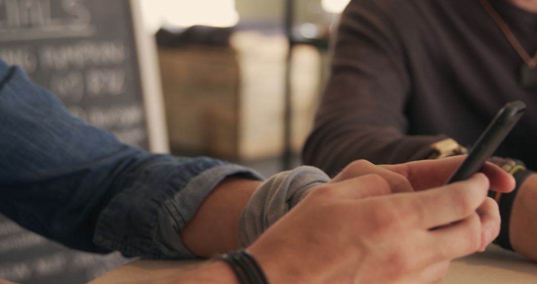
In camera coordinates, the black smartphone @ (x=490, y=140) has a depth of 784 mm.
